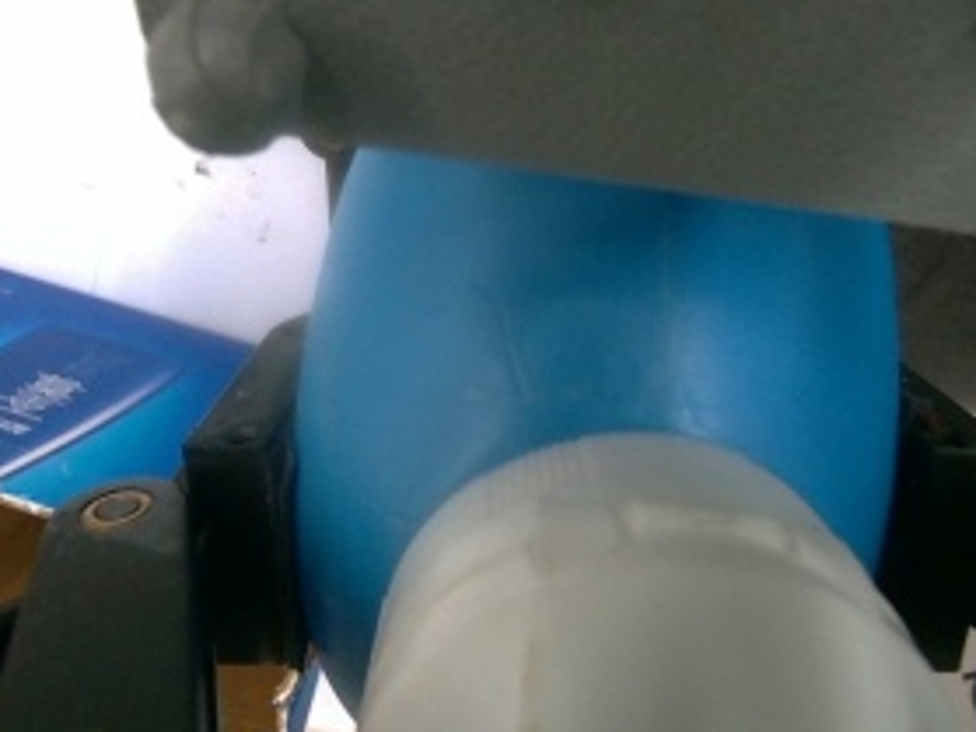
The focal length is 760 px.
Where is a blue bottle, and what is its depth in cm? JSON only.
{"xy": [547, 309], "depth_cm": 6.9}
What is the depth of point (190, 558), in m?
0.066
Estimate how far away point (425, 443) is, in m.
0.069
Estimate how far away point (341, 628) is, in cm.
7.6
